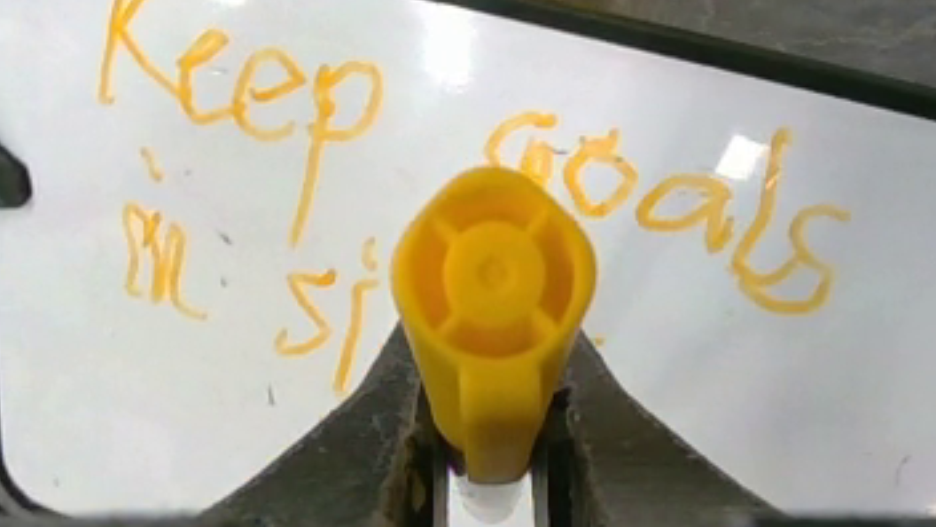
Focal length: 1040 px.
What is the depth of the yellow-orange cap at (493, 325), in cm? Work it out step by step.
Actual size ≈ 1.3 cm
Opposite edges: (391, 287), (567, 353)
Apparent size = √((567 - 391)² + (353 - 287)²) = 188 px
Distance = focal length · actual size / apparent size = 1040 · 1.3 / 188 = 7.2 cm
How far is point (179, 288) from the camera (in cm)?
29.3
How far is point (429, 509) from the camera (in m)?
0.088
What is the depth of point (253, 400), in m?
0.295
